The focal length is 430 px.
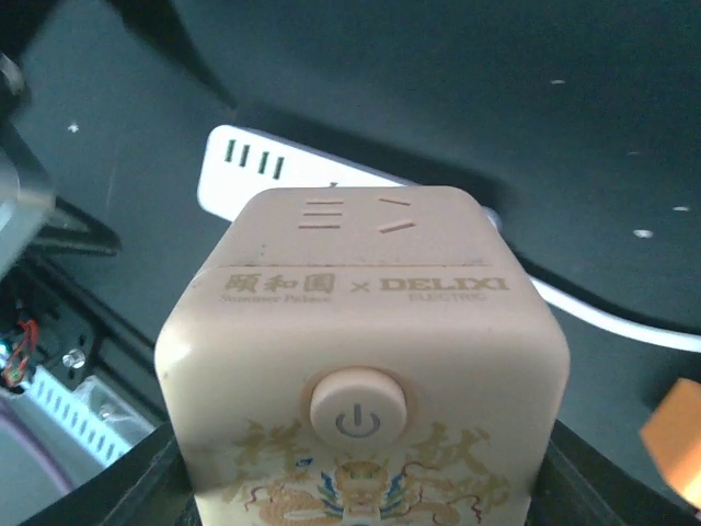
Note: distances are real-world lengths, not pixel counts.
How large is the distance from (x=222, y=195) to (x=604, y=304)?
0.203m

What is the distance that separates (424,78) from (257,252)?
0.183 m

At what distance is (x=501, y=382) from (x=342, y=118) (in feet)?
0.675

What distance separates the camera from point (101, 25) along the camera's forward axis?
287mm

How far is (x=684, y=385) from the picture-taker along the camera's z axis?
0.592ft

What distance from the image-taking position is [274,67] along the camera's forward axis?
246 millimetres

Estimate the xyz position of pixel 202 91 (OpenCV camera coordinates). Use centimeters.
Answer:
(-9.0, -10.8, 26.7)

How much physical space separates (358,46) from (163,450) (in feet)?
0.713

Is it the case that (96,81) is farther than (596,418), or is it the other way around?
(96,81)

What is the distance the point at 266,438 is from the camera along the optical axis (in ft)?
0.196

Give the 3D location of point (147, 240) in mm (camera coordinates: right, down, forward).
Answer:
(-141, -17, 304)

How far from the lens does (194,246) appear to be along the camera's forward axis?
0.948 feet

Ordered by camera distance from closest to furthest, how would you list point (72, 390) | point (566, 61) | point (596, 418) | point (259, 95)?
point (566, 61) < point (596, 418) < point (259, 95) < point (72, 390)

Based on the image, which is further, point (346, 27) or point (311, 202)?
point (346, 27)

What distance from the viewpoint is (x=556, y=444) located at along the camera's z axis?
69 mm

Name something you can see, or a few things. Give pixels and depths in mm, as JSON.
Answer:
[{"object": "cube plug", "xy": [362, 330], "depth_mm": 53}]

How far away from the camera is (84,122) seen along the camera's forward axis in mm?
307

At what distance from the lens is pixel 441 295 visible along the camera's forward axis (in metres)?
0.057
